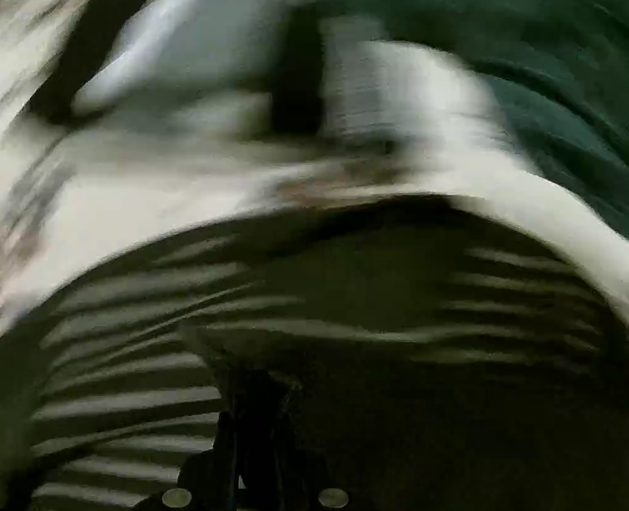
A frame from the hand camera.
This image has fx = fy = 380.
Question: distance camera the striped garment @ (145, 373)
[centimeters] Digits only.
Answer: 10.7

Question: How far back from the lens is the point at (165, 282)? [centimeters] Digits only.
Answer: 12.2

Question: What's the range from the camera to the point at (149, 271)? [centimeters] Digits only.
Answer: 12.3

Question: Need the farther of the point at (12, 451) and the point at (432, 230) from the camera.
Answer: point at (432, 230)

